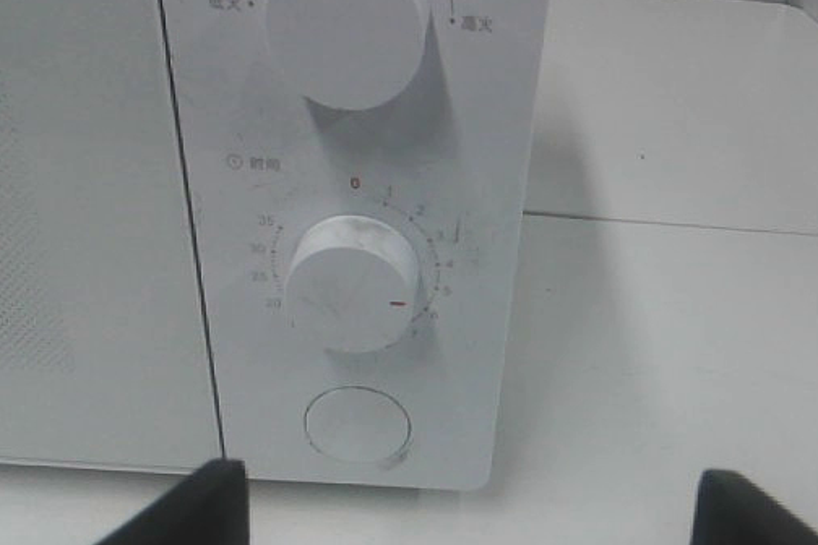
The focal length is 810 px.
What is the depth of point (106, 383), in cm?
26.4
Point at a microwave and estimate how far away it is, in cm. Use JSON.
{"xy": [242, 163], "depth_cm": 22.0}
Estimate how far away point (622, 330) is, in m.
0.41
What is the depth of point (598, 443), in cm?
33.9
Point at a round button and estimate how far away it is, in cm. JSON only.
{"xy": [354, 422], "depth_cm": 27.3}
